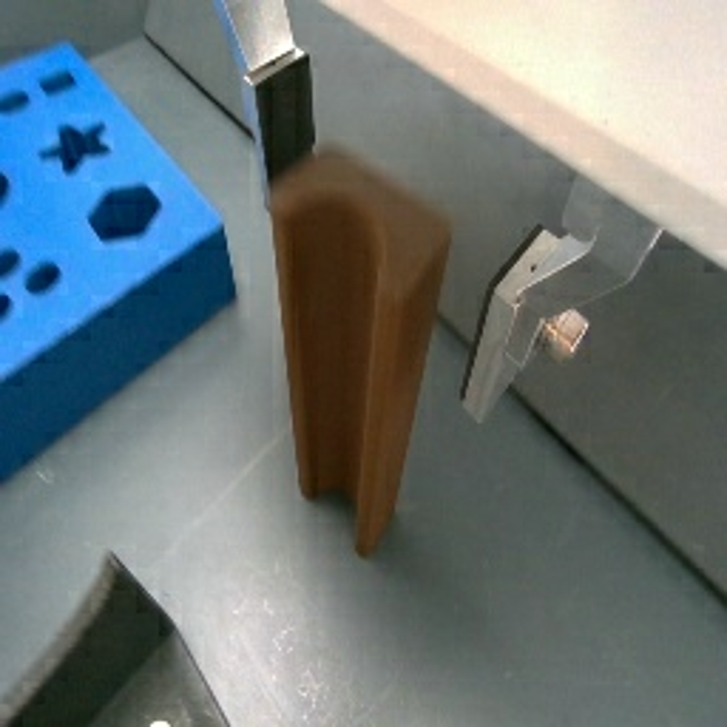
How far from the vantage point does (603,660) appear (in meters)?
0.21

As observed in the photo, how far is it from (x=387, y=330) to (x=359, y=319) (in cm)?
3.9

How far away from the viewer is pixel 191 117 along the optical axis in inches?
16.06

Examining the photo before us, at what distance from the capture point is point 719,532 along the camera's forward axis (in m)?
0.22

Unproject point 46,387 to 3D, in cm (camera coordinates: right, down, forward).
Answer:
(-16.4, 1.0, 23.4)

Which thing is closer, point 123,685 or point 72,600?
point 123,685

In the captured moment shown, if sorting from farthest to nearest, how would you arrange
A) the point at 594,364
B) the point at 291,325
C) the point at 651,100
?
the point at 594,364
the point at 291,325
the point at 651,100

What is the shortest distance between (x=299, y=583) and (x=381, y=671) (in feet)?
0.17

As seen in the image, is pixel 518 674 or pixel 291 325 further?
pixel 518 674

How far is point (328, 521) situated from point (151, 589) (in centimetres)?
9.2

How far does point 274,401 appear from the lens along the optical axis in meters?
0.27

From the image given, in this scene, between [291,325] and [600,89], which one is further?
[291,325]

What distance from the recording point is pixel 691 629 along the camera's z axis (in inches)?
8.71

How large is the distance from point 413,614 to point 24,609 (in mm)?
190

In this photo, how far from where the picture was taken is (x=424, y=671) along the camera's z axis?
20.8 centimetres

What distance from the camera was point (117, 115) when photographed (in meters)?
0.32

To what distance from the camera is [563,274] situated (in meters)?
0.10

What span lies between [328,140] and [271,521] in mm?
224

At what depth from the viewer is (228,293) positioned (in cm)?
30.3

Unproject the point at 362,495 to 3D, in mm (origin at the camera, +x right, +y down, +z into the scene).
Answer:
(3, 43, 190)

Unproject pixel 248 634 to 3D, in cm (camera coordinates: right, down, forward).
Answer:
(-5.1, 9.8, 21.3)

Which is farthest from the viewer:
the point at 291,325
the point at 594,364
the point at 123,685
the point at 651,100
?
the point at 594,364

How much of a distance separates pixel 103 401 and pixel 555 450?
0.898ft
